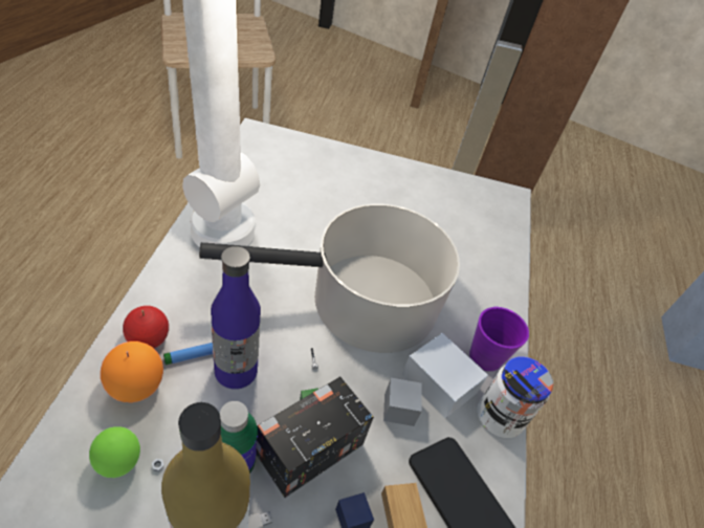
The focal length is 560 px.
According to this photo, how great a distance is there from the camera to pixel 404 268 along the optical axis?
94.0 centimetres

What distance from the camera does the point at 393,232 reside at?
90.7 centimetres

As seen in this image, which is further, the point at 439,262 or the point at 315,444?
the point at 439,262

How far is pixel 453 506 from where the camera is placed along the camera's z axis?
68.1cm

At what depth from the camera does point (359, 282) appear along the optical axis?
904 mm

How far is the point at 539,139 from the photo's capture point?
2.11m

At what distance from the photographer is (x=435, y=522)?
2.207ft

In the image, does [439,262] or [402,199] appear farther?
[402,199]

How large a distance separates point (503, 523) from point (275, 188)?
0.66 metres

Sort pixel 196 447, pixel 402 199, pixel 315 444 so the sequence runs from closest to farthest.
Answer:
pixel 196 447, pixel 315 444, pixel 402 199

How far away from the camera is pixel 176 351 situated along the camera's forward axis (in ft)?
2.47

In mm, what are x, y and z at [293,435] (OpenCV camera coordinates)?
(-66, 195, 635)

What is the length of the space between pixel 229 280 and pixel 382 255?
38.9 cm

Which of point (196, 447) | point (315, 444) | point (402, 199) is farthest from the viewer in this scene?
point (402, 199)

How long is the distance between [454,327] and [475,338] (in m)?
0.07

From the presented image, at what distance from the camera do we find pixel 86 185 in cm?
221.6

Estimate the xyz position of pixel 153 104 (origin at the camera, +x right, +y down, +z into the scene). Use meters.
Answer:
(-0.965, -0.777, 2.663)

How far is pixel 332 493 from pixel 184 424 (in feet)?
1.12

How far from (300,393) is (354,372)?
8.5cm

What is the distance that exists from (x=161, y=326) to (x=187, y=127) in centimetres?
204.1

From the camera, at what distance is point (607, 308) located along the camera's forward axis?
219.1cm

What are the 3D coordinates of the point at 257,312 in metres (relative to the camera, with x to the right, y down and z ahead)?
(-0.113, 0.058, 0.658)

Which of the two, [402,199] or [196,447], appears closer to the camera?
[196,447]
